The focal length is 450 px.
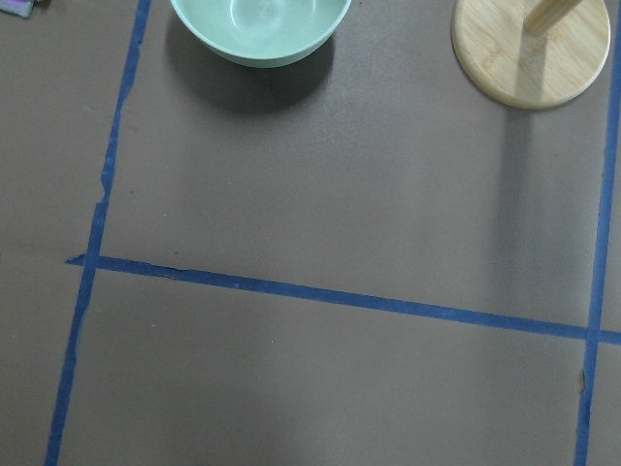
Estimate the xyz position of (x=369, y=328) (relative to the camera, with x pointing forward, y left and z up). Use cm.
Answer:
(35.4, -4.5, -7.7)

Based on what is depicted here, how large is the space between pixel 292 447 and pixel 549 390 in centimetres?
20.9

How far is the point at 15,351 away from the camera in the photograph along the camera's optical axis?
13.30 inches

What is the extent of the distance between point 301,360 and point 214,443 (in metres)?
0.090

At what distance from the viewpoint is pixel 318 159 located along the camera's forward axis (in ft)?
1.185

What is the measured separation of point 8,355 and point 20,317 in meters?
0.030

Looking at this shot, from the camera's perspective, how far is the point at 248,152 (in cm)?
35.8

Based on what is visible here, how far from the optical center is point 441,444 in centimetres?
35.0

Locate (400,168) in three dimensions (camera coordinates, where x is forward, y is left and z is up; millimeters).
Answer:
(364, -72, 51)

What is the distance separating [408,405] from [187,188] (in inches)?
9.54

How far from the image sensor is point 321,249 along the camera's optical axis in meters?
0.356

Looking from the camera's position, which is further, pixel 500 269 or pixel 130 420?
pixel 500 269

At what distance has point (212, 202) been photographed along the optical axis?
35.4 cm

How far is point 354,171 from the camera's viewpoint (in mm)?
362

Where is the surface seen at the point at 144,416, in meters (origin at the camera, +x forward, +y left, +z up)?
(0.340, 0.127, -0.141)

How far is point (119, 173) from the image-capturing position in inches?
13.84

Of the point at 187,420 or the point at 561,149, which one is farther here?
the point at 561,149

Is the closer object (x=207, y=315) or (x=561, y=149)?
(x=207, y=315)

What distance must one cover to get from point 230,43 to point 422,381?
307 millimetres

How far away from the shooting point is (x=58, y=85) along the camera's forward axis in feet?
1.160

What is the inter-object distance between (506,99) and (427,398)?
9.84 inches
